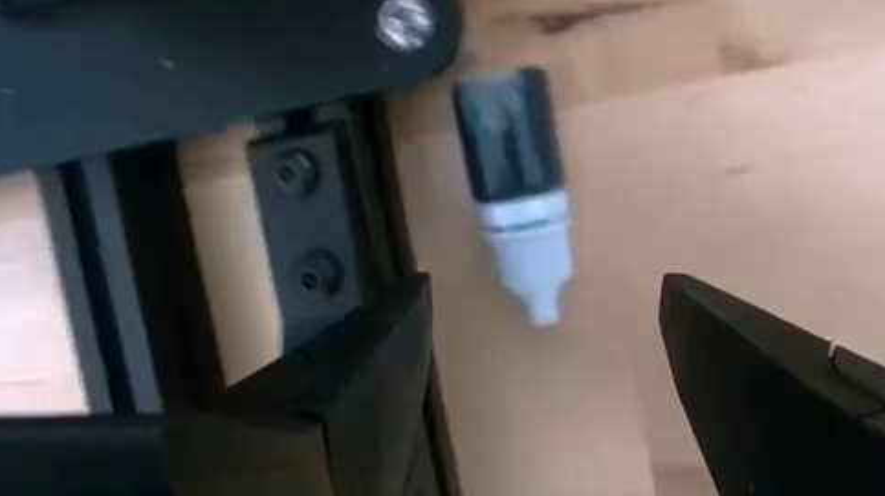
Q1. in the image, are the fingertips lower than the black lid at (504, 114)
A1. yes

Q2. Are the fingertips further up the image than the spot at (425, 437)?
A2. yes

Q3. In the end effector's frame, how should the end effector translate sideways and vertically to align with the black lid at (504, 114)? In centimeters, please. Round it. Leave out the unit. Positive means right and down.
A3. -1, -3

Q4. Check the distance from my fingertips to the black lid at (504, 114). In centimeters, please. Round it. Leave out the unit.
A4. 4

